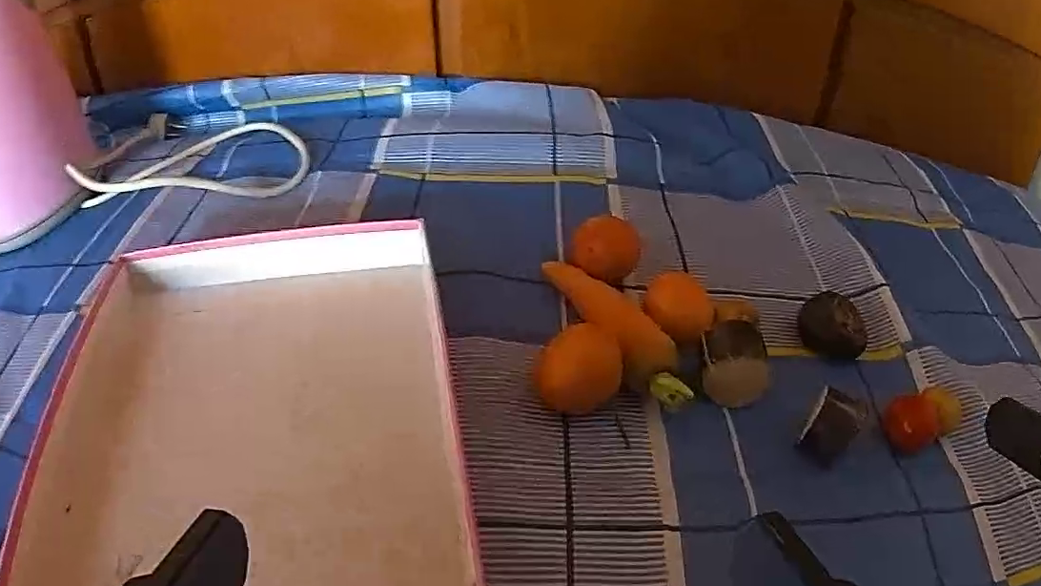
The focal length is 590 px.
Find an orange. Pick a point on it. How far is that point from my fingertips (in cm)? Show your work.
Where the fingertips would meet: at (488, 493), depth ≈ 13.1 cm
Orange: at (577, 371), depth ≈ 24.9 cm
Forward = object depth − fingertip depth = 24.9 − 13.1 = 11.8 cm
Right of the fingertips ≈ 3.8 cm
Down from the fingertips ≈ -2.2 cm
Distance = √(forward² + right² + down²) = √(11.8² + 3.8² + (-2.2)²) = 12.6 cm
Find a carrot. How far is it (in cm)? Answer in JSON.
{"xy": [650, 354], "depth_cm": 26.1}
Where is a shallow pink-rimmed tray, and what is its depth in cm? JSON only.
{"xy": [269, 376], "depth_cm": 27.3}
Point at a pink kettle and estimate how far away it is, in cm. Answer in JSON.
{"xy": [26, 143], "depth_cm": 33.9}
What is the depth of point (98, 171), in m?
0.424
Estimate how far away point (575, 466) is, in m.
0.244
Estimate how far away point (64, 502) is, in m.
0.210
